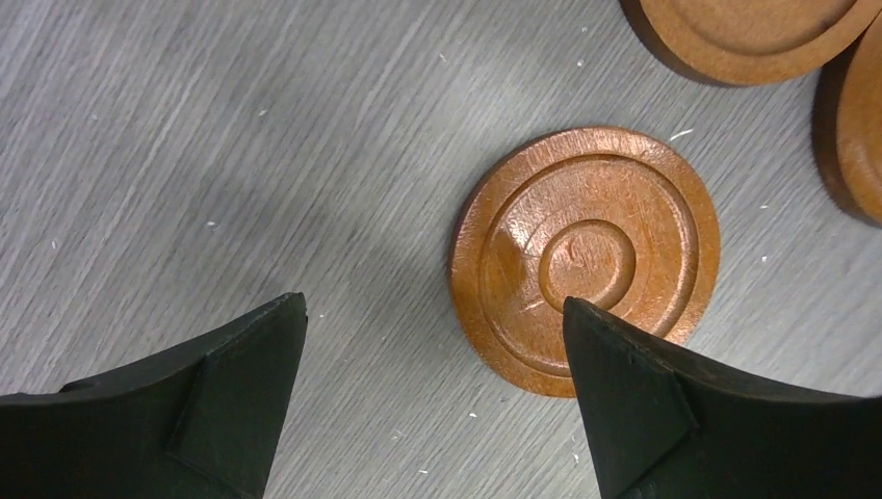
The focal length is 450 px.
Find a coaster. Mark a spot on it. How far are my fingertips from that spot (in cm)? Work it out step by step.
Where the fingertips would meet: at (433, 306), depth ~ 14.9 cm
Coaster: at (586, 226), depth ~ 17.3 cm
Ahead = object depth - fingertip depth = 17.3 - 14.9 = 2.4 cm
Right of the fingertips ~ 5.8 cm
Down from the fingertips ~ -2.8 cm
Total distance = sqrt(ahead**2 + right**2 + down**2) = sqrt(2.4**2 + 5.8**2 + (-2.8)**2) = 6.9 cm
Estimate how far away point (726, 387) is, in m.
0.074
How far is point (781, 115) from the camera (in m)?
0.181
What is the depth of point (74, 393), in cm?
7.0
